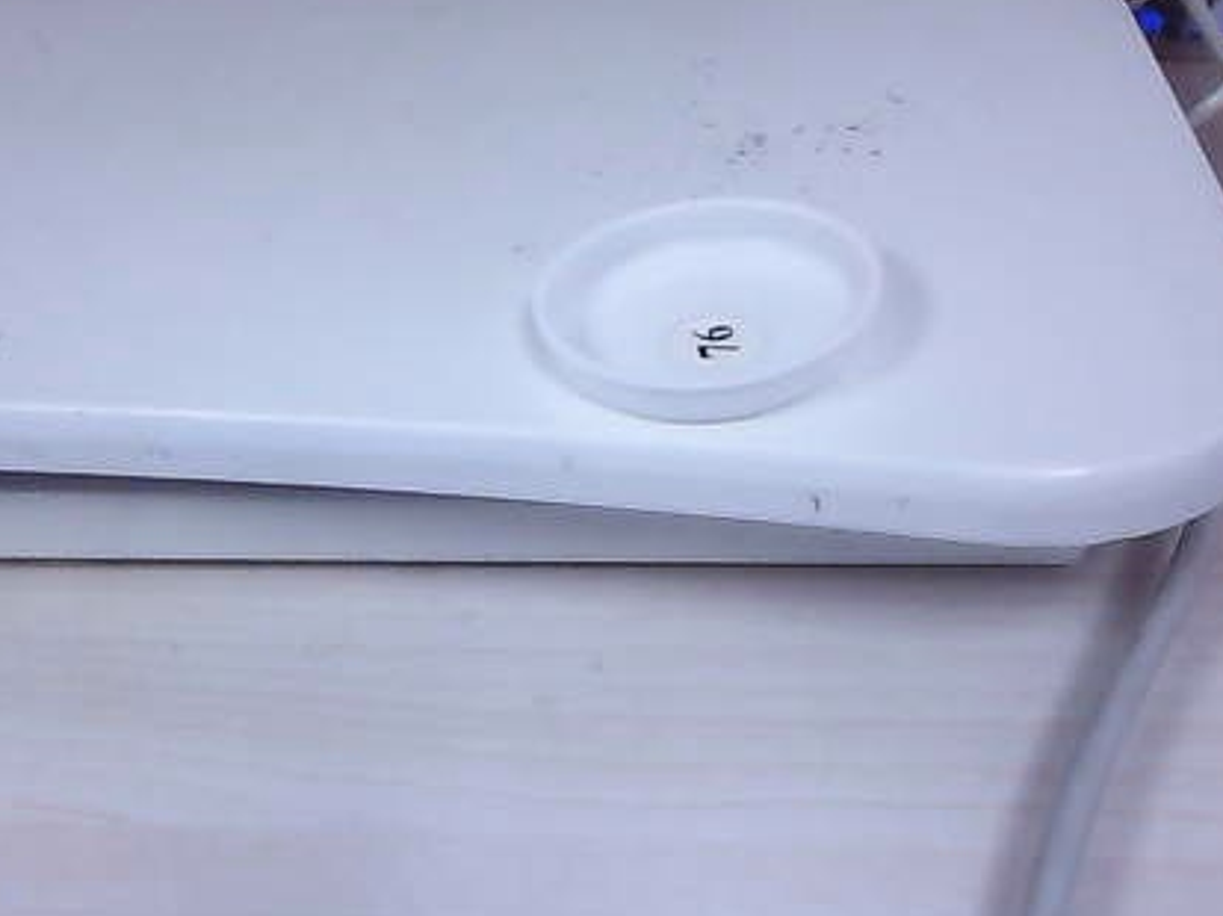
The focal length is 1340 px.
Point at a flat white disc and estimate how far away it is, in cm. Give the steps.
Position in the image: (704, 308)
Edges: (530, 310), (881, 310)
Size in the image = 881 - 530 = 351 px
True size ≈ 6.7 cm
Distance = focal length × true size / size in the image = 1340 × 6.7 / 351 = 25.6 cm
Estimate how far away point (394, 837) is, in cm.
25.5
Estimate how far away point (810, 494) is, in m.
0.24
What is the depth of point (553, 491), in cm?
25.1
